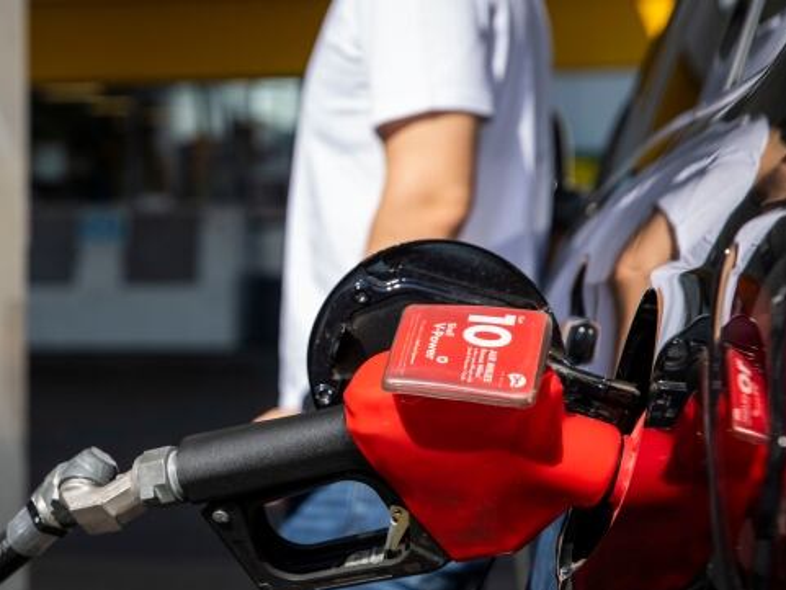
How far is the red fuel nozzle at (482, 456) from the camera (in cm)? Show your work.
Endpoints: (349, 435), (622, 435)
True span ~ 18.4 cm
Apparent span = 622 - 349 = 273 px
Focal length ~ 1610 px
Depth = focal length * true span / apparent span = 1610 * 18.4 / 273 = 108.5 cm
